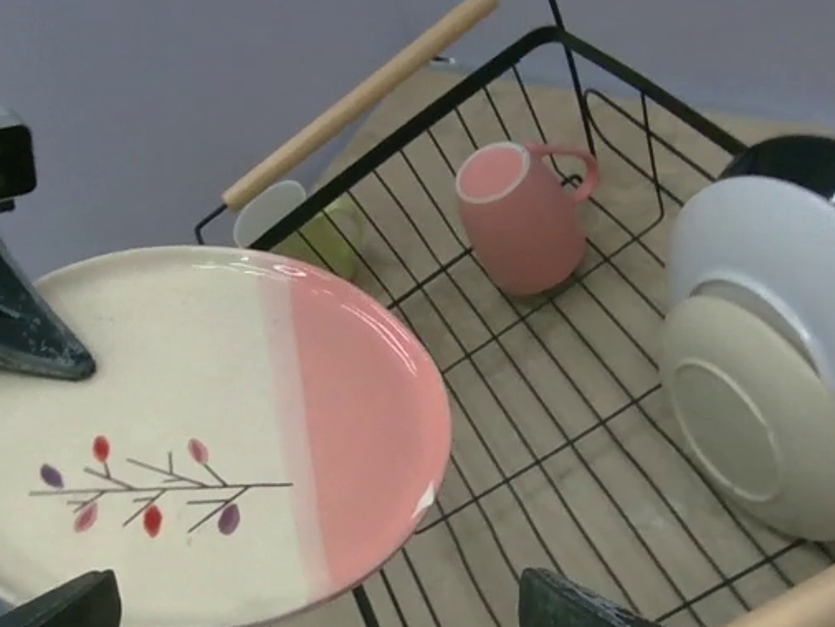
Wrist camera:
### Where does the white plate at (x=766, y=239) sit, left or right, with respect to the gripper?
right

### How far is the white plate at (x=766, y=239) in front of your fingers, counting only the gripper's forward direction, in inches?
8.3 inches

